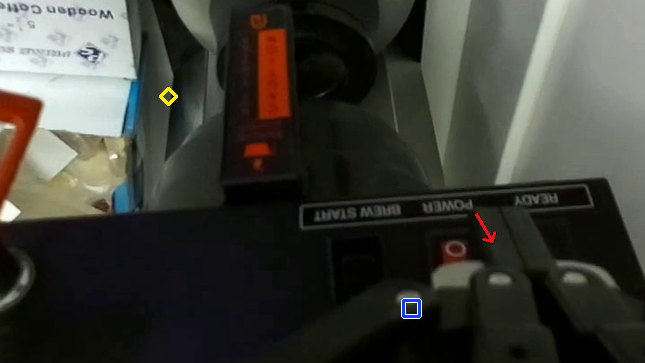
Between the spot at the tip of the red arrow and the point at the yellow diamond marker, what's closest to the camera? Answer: The spot at the tip of the red arrow is nearer.
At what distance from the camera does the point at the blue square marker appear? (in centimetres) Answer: 11.6 centimeters from the camera.
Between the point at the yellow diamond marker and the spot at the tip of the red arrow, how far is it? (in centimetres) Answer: ~46.5 centimeters
